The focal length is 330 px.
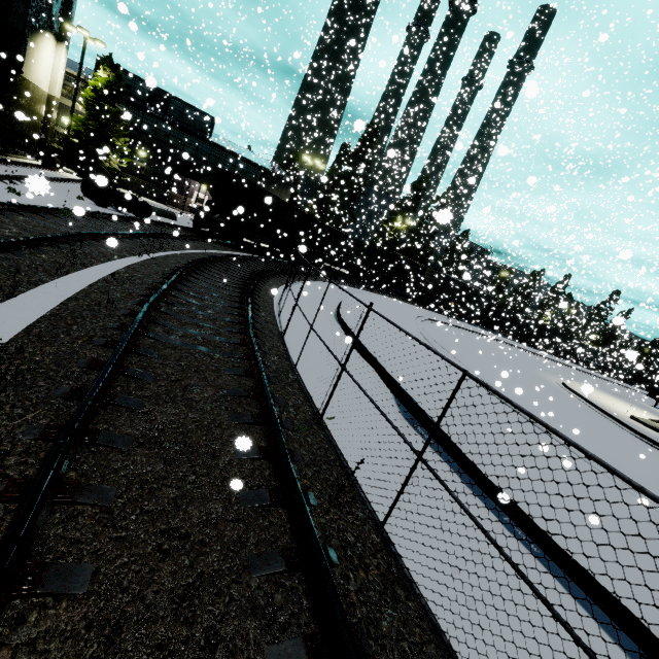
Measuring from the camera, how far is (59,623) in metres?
1.92

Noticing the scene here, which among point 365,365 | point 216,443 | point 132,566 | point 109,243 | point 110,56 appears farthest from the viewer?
point 110,56

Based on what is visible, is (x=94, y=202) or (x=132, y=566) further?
(x=94, y=202)

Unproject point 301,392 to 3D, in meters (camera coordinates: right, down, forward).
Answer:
(-0.53, 1.18, 6.15)

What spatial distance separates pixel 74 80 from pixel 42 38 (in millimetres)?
6315

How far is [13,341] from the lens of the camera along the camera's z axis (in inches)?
170

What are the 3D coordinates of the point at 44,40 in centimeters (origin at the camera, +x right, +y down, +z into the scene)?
(-1991, -2020, 2305)

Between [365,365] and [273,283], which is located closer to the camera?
[365,365]

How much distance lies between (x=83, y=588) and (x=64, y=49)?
123 ft

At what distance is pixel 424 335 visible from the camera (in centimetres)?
1869

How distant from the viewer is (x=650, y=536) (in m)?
6.05

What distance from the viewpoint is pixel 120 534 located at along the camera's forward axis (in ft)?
8.23

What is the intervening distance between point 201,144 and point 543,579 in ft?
131

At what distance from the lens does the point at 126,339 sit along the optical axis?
4801mm

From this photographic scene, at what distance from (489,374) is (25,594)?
18033mm

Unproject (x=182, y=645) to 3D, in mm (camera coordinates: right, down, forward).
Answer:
(-914, 1966, 2053)

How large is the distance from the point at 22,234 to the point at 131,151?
30.1 m

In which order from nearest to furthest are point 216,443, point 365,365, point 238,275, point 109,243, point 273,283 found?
point 216,443, point 109,243, point 365,365, point 238,275, point 273,283

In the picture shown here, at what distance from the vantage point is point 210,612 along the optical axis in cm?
227

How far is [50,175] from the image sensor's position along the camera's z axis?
20.3m

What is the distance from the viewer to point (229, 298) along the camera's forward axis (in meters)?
10.1

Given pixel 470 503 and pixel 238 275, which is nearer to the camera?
pixel 470 503

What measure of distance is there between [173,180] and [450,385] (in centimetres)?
3689
